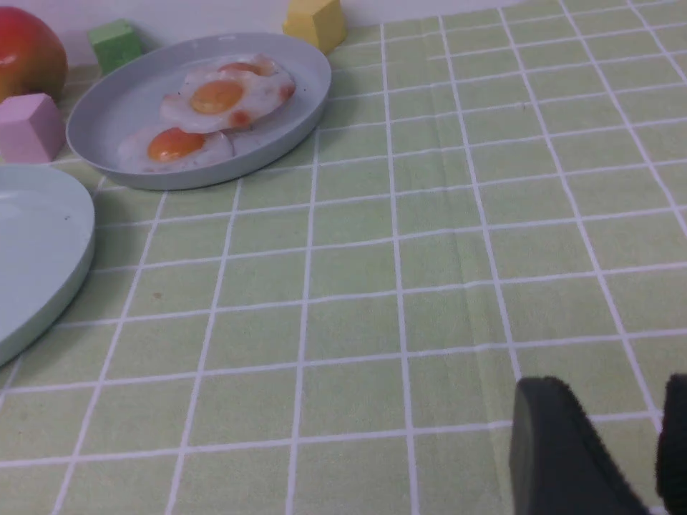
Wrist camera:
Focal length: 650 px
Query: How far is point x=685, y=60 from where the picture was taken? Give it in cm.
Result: 43.3 centimetres
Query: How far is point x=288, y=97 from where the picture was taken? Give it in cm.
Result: 47.4 centimetres
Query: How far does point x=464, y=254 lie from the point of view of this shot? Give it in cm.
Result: 33.4 centimetres
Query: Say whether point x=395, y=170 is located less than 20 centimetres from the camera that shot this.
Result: no
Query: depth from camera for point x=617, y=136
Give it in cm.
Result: 38.5 centimetres
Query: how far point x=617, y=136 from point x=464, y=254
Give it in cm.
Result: 13.3 centimetres
